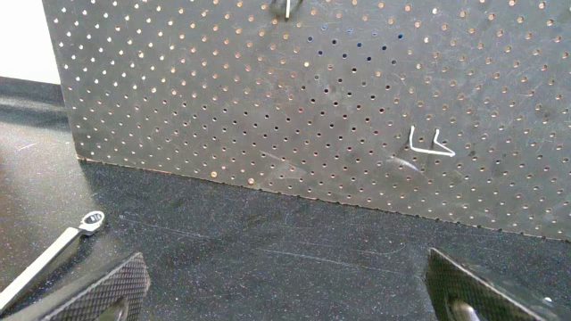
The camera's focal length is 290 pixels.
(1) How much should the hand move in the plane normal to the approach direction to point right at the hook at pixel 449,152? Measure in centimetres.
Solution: right: 18.0 cm, down: 6.5 cm
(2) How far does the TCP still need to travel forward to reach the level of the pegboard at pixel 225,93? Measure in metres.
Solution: 0.267 m
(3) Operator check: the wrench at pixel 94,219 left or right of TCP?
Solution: left
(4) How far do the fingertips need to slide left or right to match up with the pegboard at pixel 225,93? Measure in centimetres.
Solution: left: 8.2 cm
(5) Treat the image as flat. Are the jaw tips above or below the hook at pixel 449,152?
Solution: below
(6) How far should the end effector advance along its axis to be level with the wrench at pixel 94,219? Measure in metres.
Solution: 0.171 m
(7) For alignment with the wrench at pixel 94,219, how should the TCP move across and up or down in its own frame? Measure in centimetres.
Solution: left: 21.7 cm, down: 12.6 cm
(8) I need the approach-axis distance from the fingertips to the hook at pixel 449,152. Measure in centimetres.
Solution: 24.2 cm
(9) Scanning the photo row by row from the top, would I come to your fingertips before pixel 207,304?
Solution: yes
